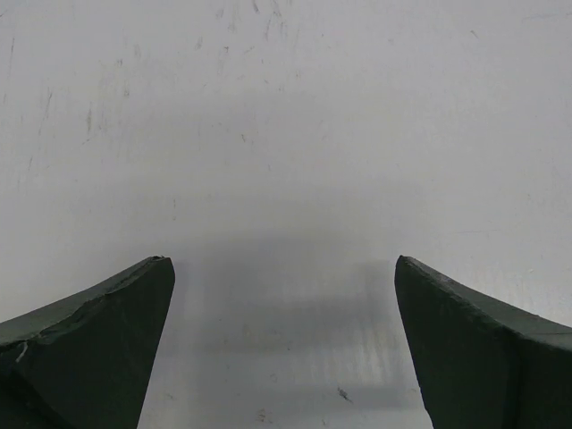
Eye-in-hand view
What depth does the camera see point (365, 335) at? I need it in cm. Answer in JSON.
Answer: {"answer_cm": 16.5}
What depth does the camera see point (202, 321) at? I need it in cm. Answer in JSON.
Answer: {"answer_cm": 17.5}
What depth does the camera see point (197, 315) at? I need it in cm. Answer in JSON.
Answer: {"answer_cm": 17.6}
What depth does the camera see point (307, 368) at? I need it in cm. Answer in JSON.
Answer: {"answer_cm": 16.4}
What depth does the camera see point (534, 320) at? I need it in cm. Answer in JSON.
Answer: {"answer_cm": 8.6}
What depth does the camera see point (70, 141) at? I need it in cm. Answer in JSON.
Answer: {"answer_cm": 21.1}
